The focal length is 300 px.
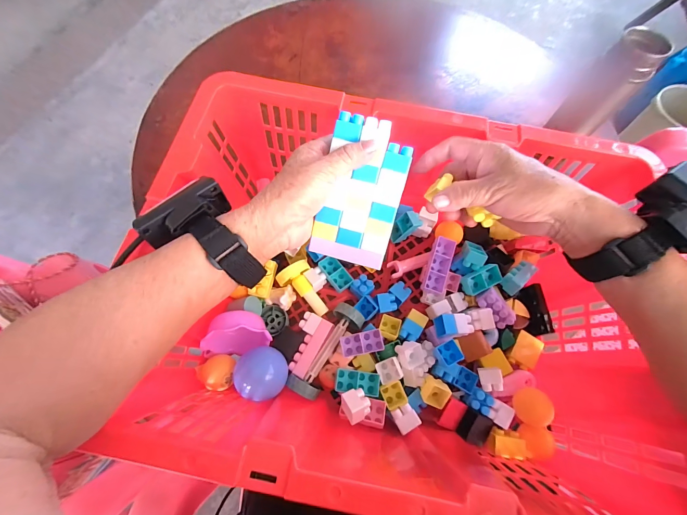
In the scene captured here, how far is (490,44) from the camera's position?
60.3cm

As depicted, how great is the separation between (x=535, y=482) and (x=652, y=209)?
239mm

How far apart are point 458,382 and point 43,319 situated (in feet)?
1.227

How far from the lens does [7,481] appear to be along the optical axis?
150 millimetres

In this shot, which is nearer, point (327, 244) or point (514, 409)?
point (327, 244)

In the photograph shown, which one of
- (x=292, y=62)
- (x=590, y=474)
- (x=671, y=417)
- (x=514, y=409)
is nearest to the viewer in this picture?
(x=671, y=417)

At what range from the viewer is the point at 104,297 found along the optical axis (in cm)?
19.0

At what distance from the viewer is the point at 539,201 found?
235 millimetres

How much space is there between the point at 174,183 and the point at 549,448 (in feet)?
1.508

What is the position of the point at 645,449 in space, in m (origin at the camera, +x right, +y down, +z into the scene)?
(0.248, 0.158, 0.248)

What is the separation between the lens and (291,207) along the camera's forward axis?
0.766 feet

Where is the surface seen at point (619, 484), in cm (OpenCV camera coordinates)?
(23.1, 19.0, 25.2)

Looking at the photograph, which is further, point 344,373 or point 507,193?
point 344,373

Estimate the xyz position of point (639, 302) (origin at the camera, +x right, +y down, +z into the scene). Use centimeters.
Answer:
(21.3, 3.2, 21.5)

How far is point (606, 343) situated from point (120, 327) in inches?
16.54

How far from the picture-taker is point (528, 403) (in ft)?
1.073

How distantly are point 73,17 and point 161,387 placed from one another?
183.9 centimetres

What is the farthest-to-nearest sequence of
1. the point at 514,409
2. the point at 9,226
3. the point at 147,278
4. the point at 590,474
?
the point at 9,226 → the point at 514,409 → the point at 590,474 → the point at 147,278

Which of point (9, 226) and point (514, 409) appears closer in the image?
point (514, 409)

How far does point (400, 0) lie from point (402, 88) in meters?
0.310

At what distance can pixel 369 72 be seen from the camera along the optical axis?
0.573m

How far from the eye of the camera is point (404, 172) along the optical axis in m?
0.263

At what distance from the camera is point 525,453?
31.7cm
